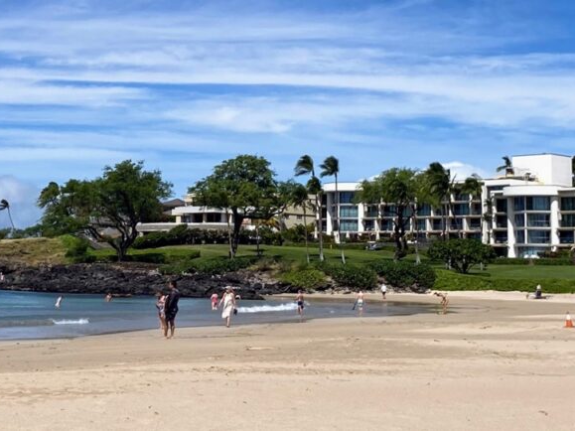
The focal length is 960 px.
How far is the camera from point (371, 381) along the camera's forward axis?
1504cm

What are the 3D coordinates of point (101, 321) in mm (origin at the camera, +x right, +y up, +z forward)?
(-7756, -4427, 39603)

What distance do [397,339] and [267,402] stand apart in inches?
501

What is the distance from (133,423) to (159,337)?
1688cm

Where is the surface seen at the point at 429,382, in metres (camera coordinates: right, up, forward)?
(2.20, -2.60, 15.13)

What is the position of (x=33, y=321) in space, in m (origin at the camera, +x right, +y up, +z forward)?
(-10.19, -4.25, 37.81)

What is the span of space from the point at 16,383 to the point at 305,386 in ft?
14.3

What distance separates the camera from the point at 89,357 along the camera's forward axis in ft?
65.8

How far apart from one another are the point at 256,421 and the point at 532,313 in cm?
3321

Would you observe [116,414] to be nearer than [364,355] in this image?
Yes

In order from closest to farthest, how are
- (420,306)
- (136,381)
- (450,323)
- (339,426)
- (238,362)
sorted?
(339,426)
(136,381)
(238,362)
(450,323)
(420,306)

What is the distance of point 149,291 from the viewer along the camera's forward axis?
257 feet

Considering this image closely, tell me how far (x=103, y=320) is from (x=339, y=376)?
26304 mm

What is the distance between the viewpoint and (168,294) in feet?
89.3

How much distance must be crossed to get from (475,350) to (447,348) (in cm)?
77

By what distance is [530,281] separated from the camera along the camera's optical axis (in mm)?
68623

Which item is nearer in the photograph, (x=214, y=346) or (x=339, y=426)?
(x=339, y=426)

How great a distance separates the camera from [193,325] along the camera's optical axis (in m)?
35.6

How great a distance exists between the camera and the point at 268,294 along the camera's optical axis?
237 feet

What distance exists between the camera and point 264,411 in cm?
1199

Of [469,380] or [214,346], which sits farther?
[214,346]

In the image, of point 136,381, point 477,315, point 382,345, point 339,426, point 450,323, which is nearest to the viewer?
point 339,426

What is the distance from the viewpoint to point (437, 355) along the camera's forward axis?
20.1m
